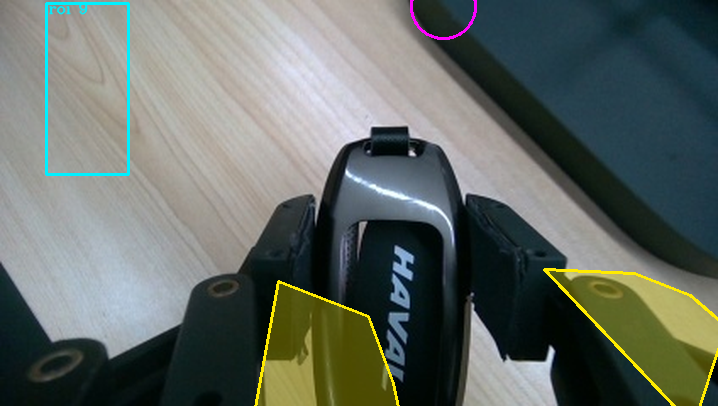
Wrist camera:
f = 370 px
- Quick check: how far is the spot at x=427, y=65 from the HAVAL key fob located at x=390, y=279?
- About 168 millimeters.
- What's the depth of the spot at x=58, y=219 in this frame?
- 201 millimeters.
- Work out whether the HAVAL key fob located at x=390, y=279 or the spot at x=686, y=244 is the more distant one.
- Probably the spot at x=686, y=244.
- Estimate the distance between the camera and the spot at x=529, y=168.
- 202 millimeters or so.
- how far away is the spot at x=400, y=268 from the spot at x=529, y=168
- Around 151 millimeters.
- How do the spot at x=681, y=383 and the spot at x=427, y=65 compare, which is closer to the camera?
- The closer one is the spot at x=681, y=383.
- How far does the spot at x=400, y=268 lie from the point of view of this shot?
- Estimated at 81 millimeters.
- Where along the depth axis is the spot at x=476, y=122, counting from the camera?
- I'd say 207 millimeters.
